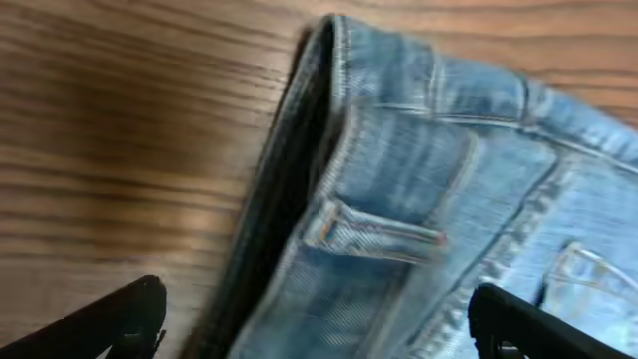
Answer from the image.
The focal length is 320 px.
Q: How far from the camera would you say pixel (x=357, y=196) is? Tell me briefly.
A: Depth: 0.123 metres.
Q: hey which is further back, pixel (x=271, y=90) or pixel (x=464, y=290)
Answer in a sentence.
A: Pixel (x=464, y=290) is the more distant one.
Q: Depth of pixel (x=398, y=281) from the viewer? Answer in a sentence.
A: I'd estimate 0.140 metres.
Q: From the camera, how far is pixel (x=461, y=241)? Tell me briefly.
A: Estimated at 0.144 metres.
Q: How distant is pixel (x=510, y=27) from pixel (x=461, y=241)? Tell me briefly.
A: Somewhere around 0.093 metres.
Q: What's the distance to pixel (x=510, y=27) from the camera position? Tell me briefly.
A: Looks like 0.134 metres.
